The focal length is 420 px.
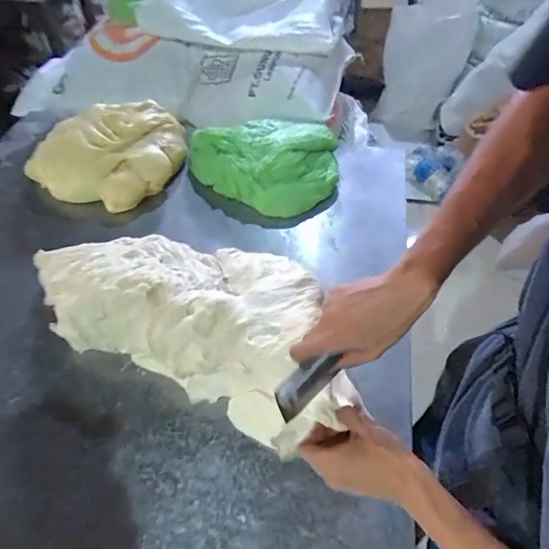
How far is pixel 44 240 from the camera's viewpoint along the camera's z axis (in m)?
0.73

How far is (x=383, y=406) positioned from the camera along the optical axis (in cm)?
52.9

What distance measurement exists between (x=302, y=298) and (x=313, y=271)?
164 millimetres

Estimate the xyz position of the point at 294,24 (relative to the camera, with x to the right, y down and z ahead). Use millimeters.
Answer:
(45, -571, 952)

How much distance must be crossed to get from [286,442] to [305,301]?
0.585ft

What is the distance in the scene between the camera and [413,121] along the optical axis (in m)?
2.27

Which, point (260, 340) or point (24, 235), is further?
point (24, 235)

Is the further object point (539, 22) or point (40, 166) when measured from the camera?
point (539, 22)

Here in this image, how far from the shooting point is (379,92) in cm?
221.7

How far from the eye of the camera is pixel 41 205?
767 millimetres

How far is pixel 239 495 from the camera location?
1.562ft

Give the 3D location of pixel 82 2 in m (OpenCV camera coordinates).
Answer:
(-0.803, -1.137, 1.743)

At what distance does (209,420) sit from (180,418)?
3.7cm

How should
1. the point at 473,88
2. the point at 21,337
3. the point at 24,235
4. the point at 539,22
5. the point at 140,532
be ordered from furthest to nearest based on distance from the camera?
the point at 473,88, the point at 539,22, the point at 24,235, the point at 21,337, the point at 140,532

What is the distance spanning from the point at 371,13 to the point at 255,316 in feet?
6.35

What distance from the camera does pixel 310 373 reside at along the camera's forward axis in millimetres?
417

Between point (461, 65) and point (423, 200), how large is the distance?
836 millimetres

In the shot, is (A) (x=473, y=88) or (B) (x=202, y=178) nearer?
(B) (x=202, y=178)

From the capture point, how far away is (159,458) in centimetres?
49.9

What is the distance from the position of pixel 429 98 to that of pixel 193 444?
2.27 metres

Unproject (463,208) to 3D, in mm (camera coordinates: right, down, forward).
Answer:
(178, -62, 392)

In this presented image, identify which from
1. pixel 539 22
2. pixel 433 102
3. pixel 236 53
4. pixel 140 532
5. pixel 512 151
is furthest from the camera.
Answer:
pixel 433 102

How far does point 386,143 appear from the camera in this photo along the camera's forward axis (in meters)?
2.30
